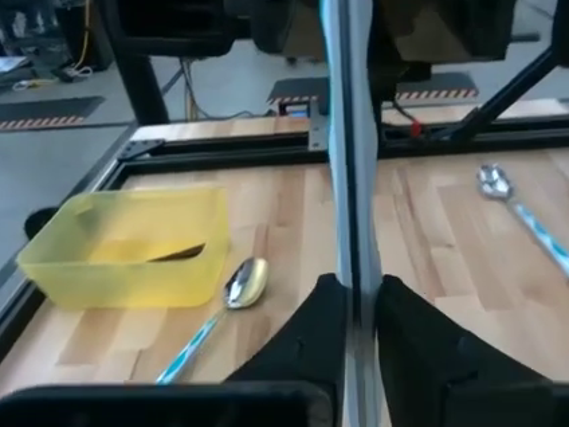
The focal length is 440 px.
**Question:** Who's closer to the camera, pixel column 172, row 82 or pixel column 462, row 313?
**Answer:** Pixel column 462, row 313.

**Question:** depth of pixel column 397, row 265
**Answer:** 17.8 in.

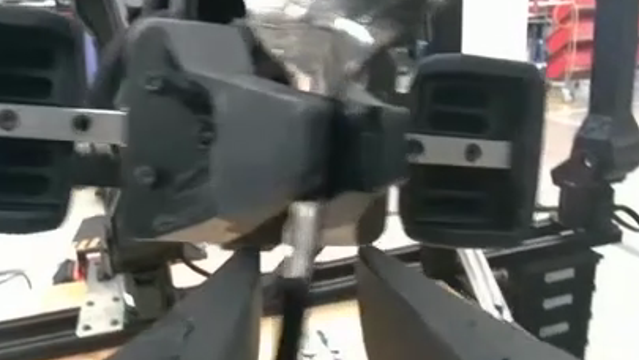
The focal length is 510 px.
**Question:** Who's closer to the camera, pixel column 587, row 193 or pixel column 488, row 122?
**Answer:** Pixel column 488, row 122.

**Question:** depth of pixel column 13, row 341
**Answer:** 21.1 in.

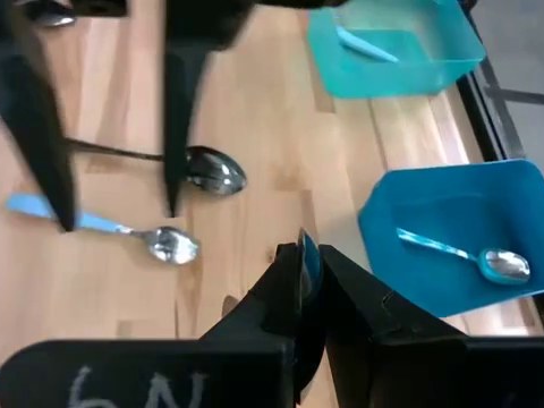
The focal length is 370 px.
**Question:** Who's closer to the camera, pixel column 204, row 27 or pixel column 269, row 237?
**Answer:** Pixel column 204, row 27.

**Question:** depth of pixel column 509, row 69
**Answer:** 72.8 in.

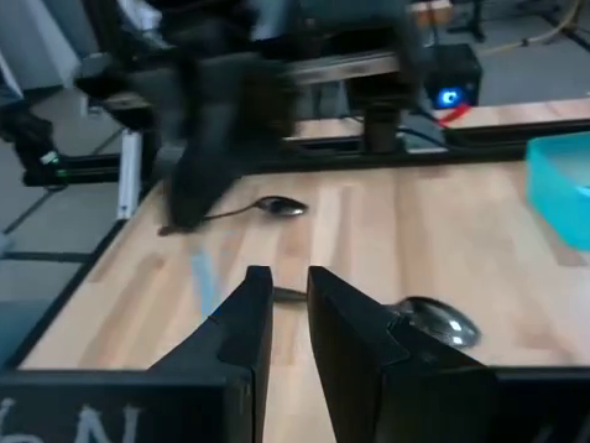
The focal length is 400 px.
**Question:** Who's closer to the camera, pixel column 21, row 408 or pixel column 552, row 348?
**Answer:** Pixel column 21, row 408.

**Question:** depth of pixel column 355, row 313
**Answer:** 3.1 in.

